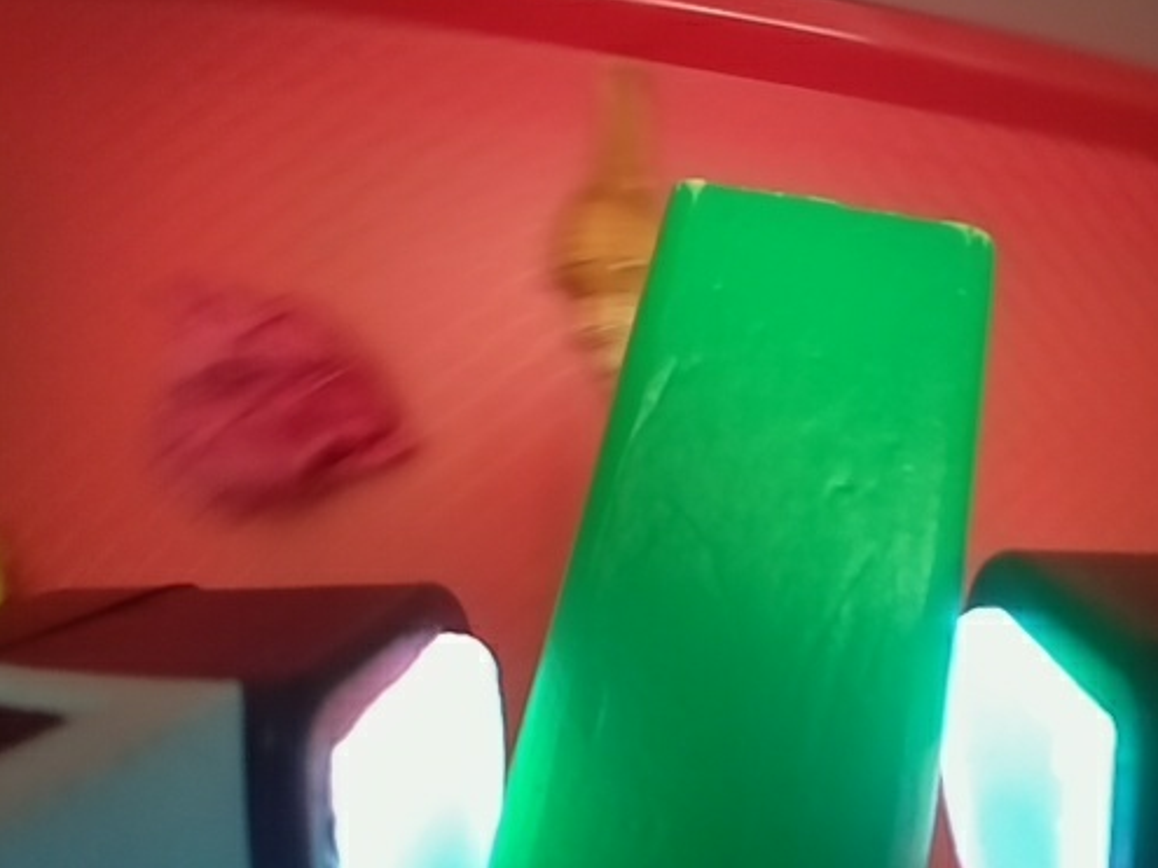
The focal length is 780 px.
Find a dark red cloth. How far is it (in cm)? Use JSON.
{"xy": [279, 412], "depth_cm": 16.2}
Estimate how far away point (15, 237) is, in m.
0.177
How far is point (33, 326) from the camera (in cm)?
17.6
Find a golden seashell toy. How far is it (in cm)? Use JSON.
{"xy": [611, 221], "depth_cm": 18.8}
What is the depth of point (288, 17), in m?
0.187
